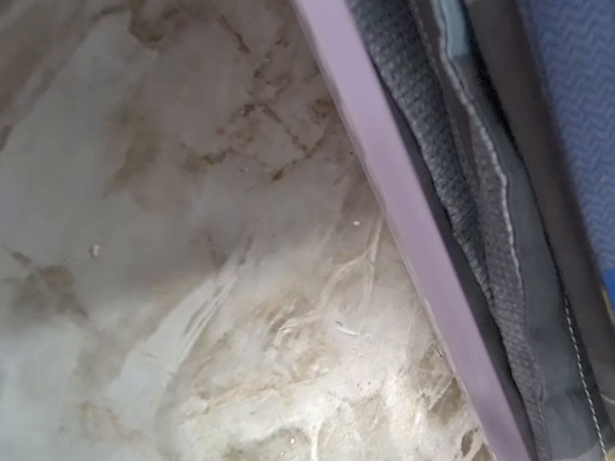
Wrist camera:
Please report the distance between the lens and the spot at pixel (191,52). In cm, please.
15.1 cm
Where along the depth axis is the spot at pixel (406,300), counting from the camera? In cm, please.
16.6 cm
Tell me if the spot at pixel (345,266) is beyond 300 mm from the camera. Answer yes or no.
no
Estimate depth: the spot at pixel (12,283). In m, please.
0.160 m
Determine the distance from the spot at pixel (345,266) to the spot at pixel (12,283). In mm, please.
92 mm
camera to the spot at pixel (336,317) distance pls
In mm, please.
165 mm
